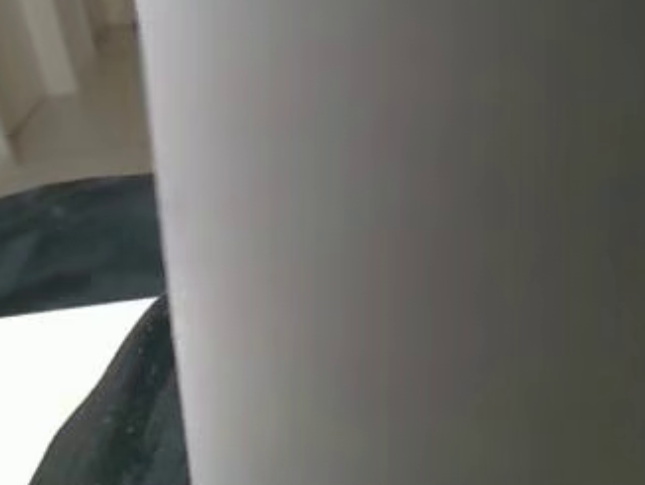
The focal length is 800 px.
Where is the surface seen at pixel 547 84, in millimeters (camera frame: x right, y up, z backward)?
(12, 8, -42)

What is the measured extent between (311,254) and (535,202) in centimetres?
1.4

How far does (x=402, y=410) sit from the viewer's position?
0.178ft

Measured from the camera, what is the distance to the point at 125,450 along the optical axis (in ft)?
0.22

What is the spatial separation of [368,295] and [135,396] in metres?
0.03

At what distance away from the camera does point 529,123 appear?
0.142 ft

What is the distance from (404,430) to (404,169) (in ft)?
0.06

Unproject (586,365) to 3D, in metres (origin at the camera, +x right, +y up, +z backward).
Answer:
(0.017, -0.008, -0.051)

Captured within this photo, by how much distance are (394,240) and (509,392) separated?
13 mm

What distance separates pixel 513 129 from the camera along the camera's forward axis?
1.71 inches

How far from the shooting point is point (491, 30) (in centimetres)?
4.1

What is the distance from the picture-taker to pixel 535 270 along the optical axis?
0.156 ft

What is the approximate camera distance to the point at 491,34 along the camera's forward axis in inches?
1.62

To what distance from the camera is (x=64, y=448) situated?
0.227 ft

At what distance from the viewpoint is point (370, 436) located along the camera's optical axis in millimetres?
56

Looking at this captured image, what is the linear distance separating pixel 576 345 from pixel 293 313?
0.02 meters

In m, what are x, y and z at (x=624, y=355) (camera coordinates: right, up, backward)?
(0.019, -0.007, -0.051)

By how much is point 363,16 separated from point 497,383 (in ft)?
0.08
